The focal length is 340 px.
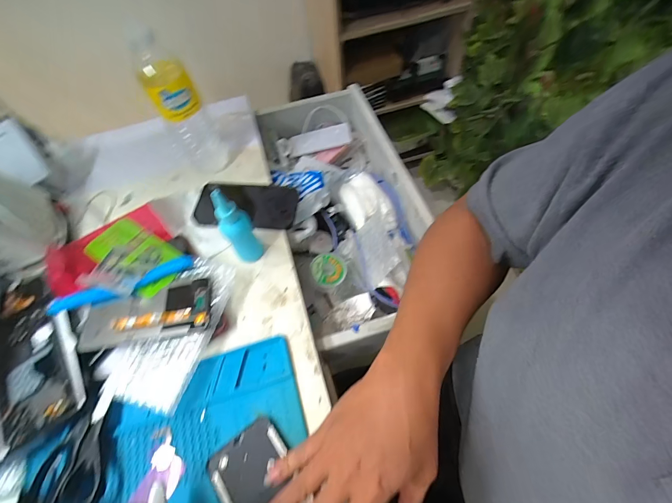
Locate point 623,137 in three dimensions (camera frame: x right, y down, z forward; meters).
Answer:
(0.187, -0.074, 0.223)

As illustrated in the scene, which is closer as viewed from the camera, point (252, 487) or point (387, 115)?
point (252, 487)

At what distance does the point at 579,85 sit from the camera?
66.8 centimetres

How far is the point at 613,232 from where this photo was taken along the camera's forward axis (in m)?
0.22

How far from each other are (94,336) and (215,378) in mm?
159

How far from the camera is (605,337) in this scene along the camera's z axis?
0.700 feet

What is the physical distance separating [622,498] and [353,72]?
1083mm

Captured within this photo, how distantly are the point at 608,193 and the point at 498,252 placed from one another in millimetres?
139

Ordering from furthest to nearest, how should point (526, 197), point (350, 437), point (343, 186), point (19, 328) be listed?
1. point (343, 186)
2. point (19, 328)
3. point (526, 197)
4. point (350, 437)

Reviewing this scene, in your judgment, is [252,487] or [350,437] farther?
[252,487]

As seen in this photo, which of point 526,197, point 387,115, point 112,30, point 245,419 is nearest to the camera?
point 526,197

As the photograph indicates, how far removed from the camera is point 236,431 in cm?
35.0

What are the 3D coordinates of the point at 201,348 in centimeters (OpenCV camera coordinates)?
(-15.2, 10.9, 38.5)

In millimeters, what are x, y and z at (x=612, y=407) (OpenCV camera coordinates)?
(169, 96, 209)

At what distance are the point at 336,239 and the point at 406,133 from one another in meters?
0.83

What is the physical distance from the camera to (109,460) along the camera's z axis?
35.3cm

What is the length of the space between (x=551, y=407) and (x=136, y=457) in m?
0.39

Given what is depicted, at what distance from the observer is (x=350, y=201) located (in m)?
0.57

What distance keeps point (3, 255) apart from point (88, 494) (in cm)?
32.6

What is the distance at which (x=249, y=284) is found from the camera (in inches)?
17.59

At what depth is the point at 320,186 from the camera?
1.774ft

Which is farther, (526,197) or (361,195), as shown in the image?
(361,195)

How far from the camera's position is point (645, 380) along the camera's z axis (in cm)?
19.3
